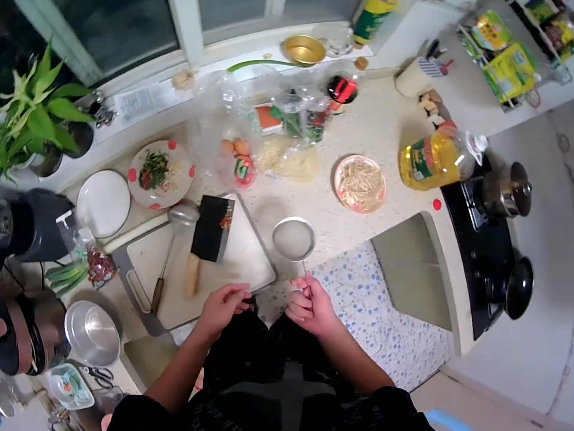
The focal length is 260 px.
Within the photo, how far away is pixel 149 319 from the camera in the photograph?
2.052ft

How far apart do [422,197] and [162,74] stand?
935 millimetres

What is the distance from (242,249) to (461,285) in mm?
888

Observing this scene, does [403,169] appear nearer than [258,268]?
No

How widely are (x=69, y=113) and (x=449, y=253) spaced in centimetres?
119.8

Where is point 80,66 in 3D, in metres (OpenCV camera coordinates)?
(-0.493, -0.375, 0.387)

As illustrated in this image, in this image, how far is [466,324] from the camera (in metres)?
0.849

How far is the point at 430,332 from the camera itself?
1.715 metres

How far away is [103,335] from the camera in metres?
0.585

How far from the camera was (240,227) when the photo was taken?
712 millimetres

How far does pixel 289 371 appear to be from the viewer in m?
0.380

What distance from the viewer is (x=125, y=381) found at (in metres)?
0.581

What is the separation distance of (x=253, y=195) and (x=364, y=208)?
1.142 feet

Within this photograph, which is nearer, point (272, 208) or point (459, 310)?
point (272, 208)

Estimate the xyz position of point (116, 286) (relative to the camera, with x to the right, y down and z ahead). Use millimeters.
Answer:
(-510, 214, 621)

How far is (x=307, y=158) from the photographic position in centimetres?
71.8

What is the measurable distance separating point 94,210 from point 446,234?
1252 mm

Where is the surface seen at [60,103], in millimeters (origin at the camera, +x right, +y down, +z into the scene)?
(-375, -196, 270)

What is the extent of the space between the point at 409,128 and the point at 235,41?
2.337 ft

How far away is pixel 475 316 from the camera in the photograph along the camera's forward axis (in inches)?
33.80

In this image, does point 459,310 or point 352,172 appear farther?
point 459,310
